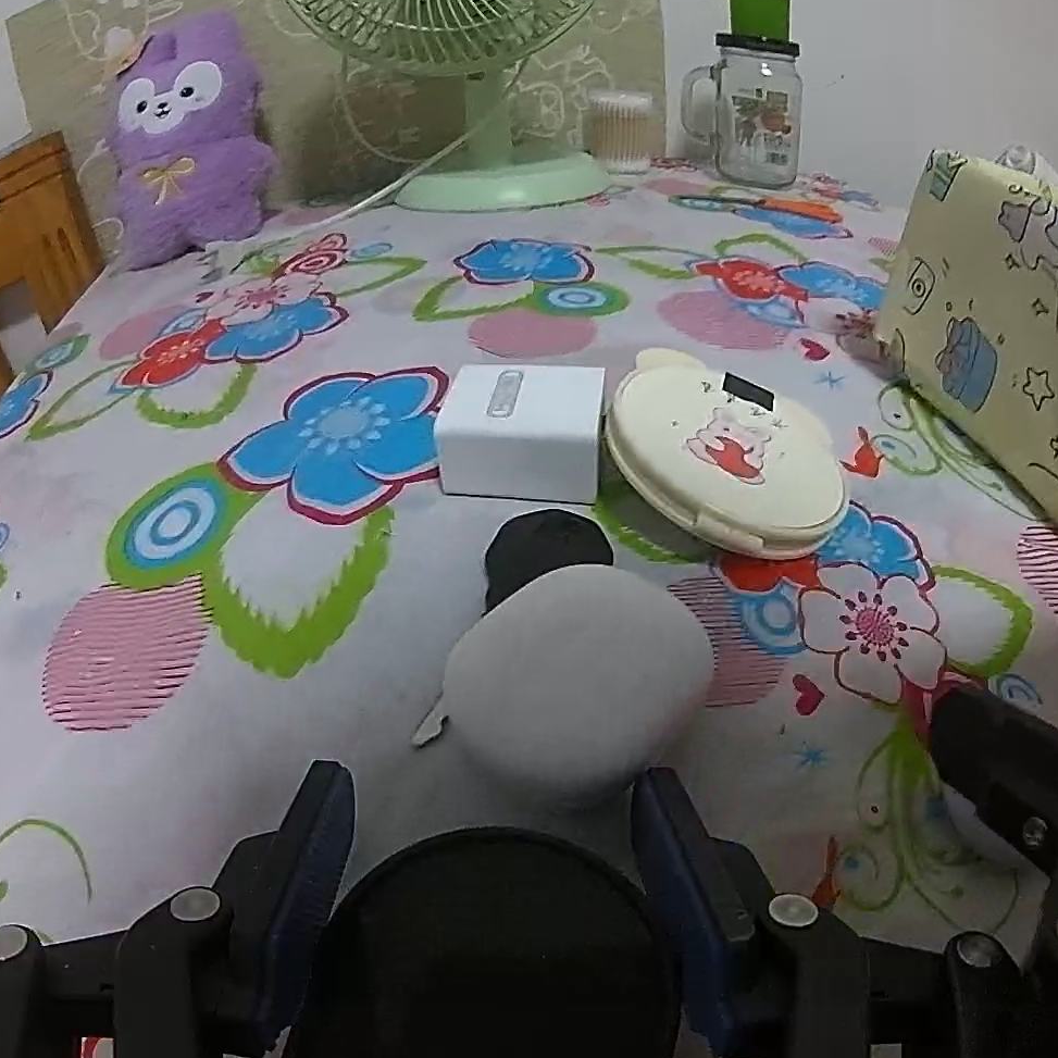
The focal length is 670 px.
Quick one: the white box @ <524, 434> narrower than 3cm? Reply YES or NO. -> NO
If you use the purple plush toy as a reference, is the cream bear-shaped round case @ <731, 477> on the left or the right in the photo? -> right
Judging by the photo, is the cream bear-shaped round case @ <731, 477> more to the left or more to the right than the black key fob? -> right
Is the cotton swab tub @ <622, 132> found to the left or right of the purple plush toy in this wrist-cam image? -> right
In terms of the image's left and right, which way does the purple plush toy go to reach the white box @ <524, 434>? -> right
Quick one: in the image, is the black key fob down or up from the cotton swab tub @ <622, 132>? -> down
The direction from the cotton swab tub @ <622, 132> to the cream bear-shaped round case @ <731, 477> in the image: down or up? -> down
